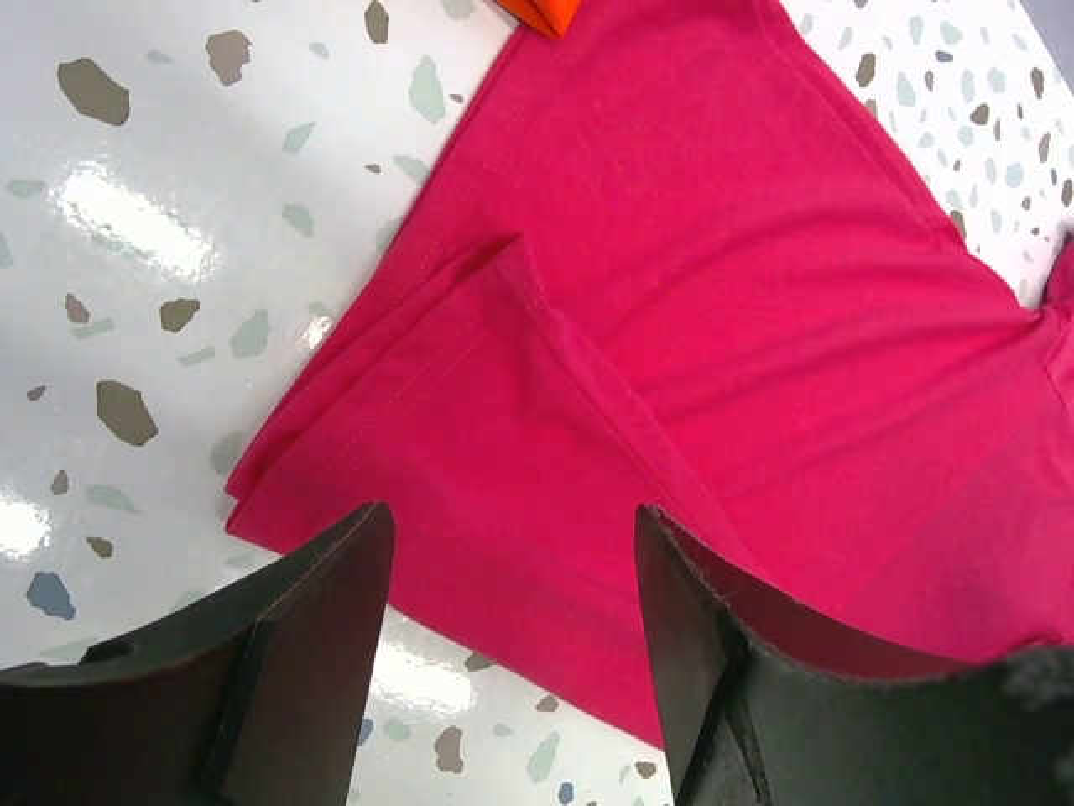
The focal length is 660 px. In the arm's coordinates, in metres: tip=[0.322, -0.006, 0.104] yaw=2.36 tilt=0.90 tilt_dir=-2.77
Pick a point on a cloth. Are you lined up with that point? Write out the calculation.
Cloth: pixel (668, 284)
Going straight down, the gripper lands at: (403, 467)
Error right in the image: about 0.116 m
Error up in the image: about 0.072 m
Image right, in the arm's axes = (cos(yaw), sin(yaw)) = (cos(2.36), sin(2.36)) = (-0.710, 0.704)
Image up, in the arm's axes = (-sin(yaw), cos(yaw)) = (-0.704, -0.710)
Move = error right * image right + error up * image up = 0.116 * (-0.710, 0.704) + 0.072 * (-0.704, -0.710) = (-0.133, 0.031) m
Target = tip + move = (0.322, -0.006) + (-0.133, 0.031) = (0.189, 0.025) m
Distance to move = sqrt((-0.133)^2 + 0.031^2) = 0.137 m
Lined up (within 0.02 m)? 0.137 >= 0.02, so no
